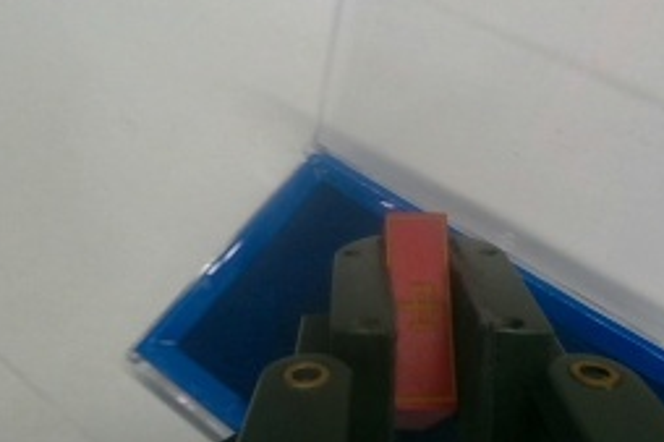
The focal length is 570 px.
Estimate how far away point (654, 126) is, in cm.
20.4
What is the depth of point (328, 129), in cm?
20.8
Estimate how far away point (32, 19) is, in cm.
24.0
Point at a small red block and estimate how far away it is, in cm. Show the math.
Pixel: (416, 260)
Edges: (415, 212), (426, 428)
Span in pixels = √((426 − 415)² + (428 − 212)²) = 216 px
Physical span ≈ 3.9 cm
Depth = focal length × physical span ÷ span in pixels = 570 × 3.9 ÷ 216 = 10.3 cm
